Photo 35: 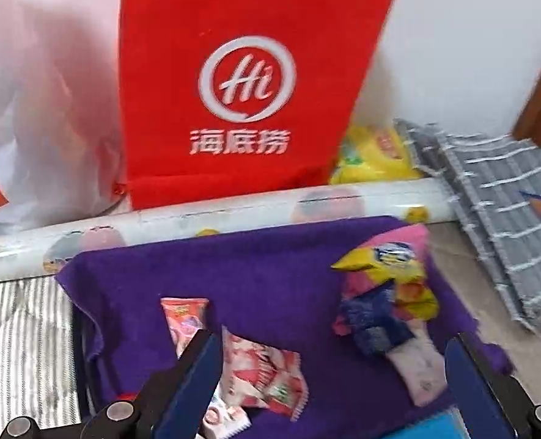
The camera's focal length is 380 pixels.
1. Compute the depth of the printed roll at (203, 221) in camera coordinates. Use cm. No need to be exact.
34 cm, roughly.
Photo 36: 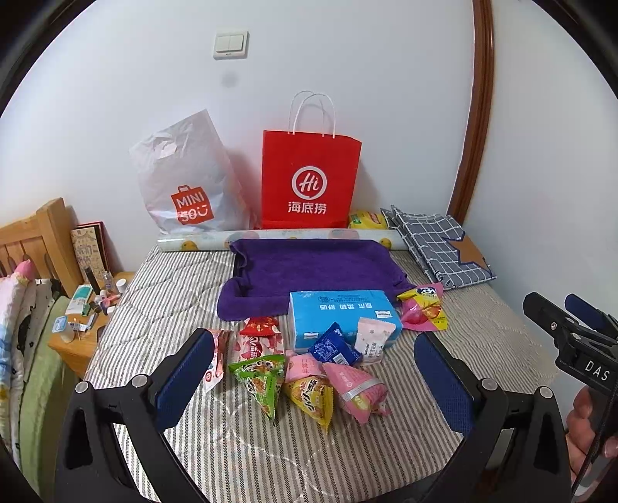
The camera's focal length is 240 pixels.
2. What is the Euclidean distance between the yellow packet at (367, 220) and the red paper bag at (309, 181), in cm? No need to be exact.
approx 22 cm
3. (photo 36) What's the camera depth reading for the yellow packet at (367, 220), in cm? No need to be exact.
Somewhere near 67 cm.
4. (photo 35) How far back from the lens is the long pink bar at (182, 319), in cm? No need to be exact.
Approximately 29 cm.
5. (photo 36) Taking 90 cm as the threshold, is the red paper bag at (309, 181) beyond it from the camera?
no
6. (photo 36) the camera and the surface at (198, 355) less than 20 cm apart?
yes
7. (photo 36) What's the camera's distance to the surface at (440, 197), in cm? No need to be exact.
Estimated at 76 cm.
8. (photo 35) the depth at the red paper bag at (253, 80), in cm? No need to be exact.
It's roughly 32 cm from the lens.
